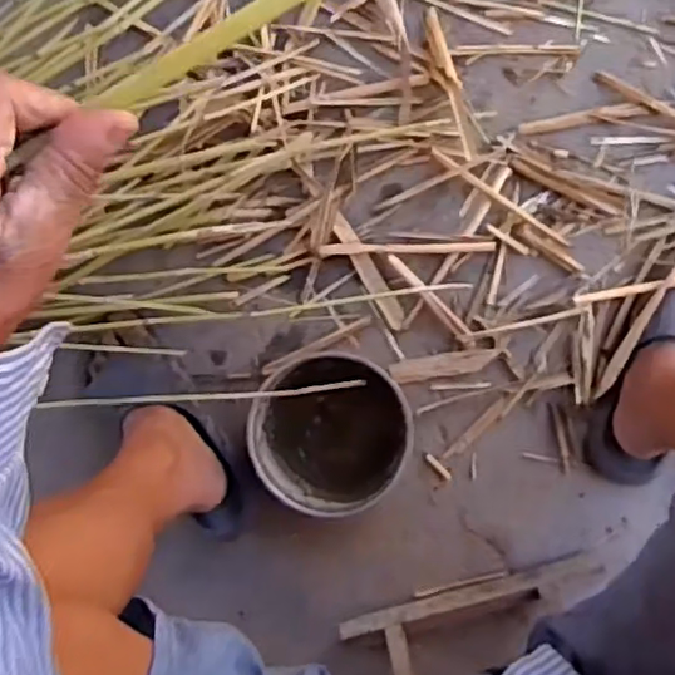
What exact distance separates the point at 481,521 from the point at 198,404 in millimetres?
327

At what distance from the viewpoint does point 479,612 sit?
2.760 feet

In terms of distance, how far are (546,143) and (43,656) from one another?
26.49 inches

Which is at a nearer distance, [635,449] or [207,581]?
[635,449]

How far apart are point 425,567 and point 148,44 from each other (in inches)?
24.06

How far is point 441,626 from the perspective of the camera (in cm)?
85.6

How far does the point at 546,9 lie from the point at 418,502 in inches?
21.11

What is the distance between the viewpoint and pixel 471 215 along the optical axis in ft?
2.712

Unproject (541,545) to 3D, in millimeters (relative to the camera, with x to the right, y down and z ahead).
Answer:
(220, 224, 836)

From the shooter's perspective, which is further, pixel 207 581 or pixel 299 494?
pixel 207 581

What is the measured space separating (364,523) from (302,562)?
0.082m

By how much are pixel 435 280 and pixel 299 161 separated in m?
0.189

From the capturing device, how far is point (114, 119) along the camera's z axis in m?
0.294

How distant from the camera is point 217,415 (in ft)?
2.803

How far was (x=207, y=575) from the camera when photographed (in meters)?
0.889

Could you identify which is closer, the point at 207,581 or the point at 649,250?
the point at 649,250

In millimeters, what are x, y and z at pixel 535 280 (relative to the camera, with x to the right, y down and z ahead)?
(209, -60, 821)

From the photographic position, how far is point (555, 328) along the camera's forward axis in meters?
0.835

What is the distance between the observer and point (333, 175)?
2.695 ft

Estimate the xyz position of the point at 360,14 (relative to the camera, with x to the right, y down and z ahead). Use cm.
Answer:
(2.5, -33.5, 82.5)

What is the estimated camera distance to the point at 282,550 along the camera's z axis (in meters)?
0.875
